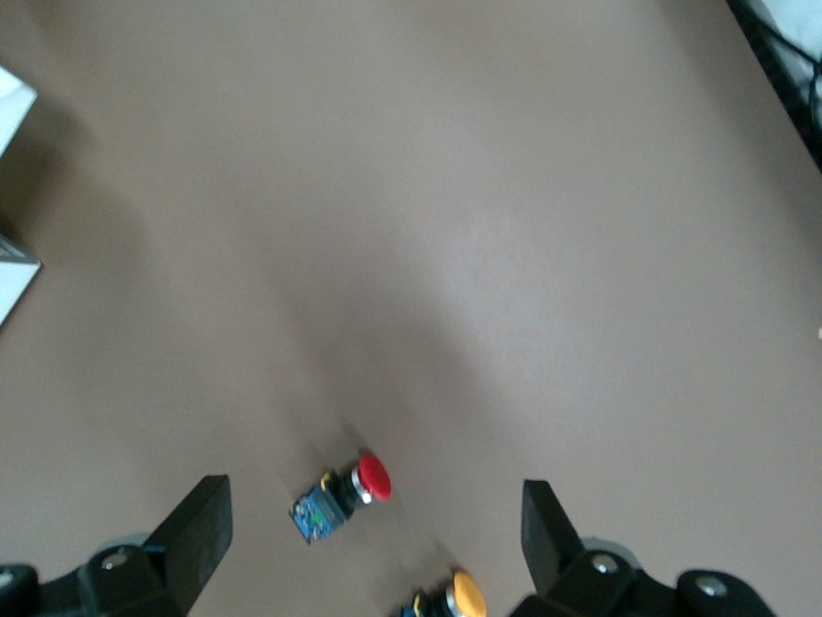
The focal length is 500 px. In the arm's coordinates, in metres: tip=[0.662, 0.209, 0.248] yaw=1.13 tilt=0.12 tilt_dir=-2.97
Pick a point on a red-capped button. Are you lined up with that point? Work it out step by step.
Red-capped button: at (375, 481)
Spot straight below the gripper: (420, 378)
Error right in the picture ≈ -0.036 m
Error up in the picture ≈ -0.079 m
Picture right, in the arm's axes = (cos(yaw), sin(yaw)) = (cos(1.13), sin(1.13)) = (0.427, 0.904)
Picture up, in the arm's axes = (-sin(yaw), cos(yaw)) = (-0.904, 0.427)
Move = error right × picture right + error up × picture up = -0.036 × (0.427, 0.904) + (-0.079) × (-0.904, 0.427) = (0.056, -0.066) m
Goal = tip + move = (0.662, 0.209) + (0.056, -0.066) = (0.718, 0.143) m
Length of the move = √(0.056² + (-0.066)²) = 0.087 m
Lined up (within 0.02 m)? 0.087 ≥ 0.02, so no
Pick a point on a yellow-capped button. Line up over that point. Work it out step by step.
Yellow-capped button: at (469, 598)
Spot straight below the gripper: (420, 378)
Error right in the picture ≈ 0.038 m
Error up in the picture ≈ -0.171 m
Picture right, in the arm's axes = (cos(yaw), sin(yaw)) = (cos(1.13), sin(1.13)) = (0.427, 0.904)
Picture up, in the arm's axes = (-sin(yaw), cos(yaw)) = (-0.904, 0.427)
Move = error right × picture right + error up × picture up = 0.038 × (0.427, 0.904) + (-0.171) × (-0.904, 0.427) = (0.171, -0.039) m
Goal = tip + move = (0.662, 0.209) + (0.171, -0.039) = (0.833, 0.170) m
Length of the move = √(0.171² + (-0.039)²) = 0.175 m
Lined up before moving (within 0.02 m)? 0.175 ≥ 0.02, so no
